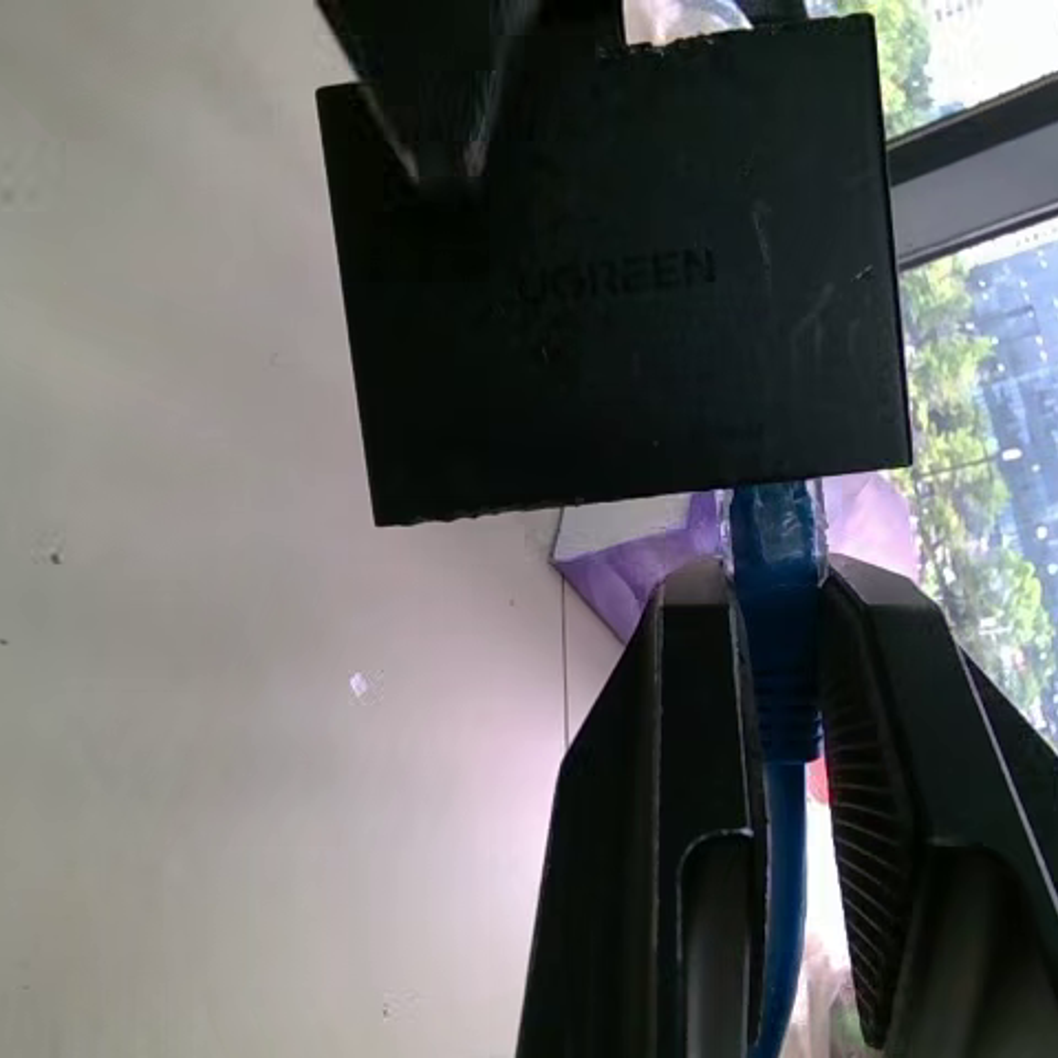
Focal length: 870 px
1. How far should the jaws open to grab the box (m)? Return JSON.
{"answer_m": 0.054}
